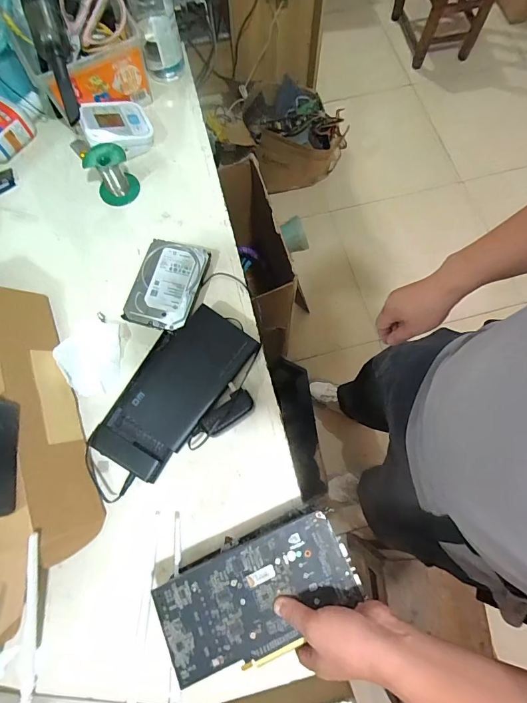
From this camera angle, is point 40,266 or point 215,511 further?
point 40,266

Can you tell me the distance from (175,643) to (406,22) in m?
2.585

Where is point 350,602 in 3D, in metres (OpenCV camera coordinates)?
(0.093, 0.269, 0.398)

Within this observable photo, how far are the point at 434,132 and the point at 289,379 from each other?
4.856 feet

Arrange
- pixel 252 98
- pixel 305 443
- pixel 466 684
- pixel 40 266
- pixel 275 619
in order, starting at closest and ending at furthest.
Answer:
pixel 466 684
pixel 275 619
pixel 40 266
pixel 305 443
pixel 252 98

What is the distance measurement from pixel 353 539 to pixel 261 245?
0.981m

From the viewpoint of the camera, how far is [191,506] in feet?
1.595

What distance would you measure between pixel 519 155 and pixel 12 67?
188.1 centimetres

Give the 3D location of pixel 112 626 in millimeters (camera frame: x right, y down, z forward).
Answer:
(-187, 342, 461)

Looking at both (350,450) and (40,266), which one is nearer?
(40,266)

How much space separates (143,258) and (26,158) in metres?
0.276

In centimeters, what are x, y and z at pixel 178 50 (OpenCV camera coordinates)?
(-15.1, -53.5, 66.0)

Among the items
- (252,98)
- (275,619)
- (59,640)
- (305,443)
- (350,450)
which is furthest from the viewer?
(252,98)

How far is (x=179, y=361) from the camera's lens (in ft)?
1.787

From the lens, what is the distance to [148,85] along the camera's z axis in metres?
0.655

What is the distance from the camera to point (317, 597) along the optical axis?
0.406 meters

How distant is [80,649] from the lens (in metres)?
0.446

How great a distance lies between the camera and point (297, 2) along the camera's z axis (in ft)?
3.948

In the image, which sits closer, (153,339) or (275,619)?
(275,619)

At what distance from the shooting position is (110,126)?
618mm

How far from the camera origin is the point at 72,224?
24.31 inches

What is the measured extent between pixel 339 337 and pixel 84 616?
44.73 inches

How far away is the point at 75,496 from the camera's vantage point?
45.8 cm
